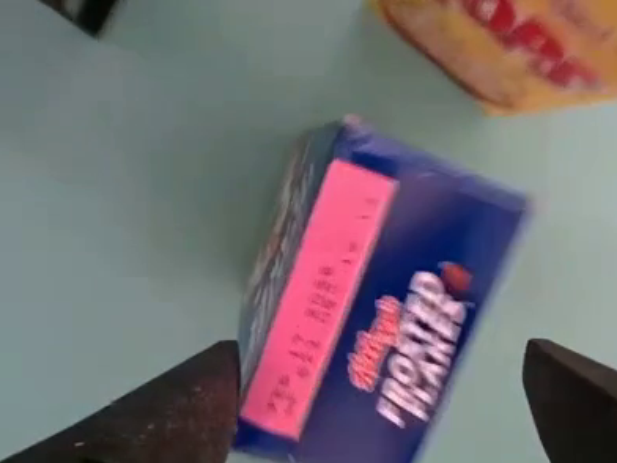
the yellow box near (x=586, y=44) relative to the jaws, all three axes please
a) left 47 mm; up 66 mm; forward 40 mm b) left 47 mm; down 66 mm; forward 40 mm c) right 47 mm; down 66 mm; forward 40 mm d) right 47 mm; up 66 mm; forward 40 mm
d
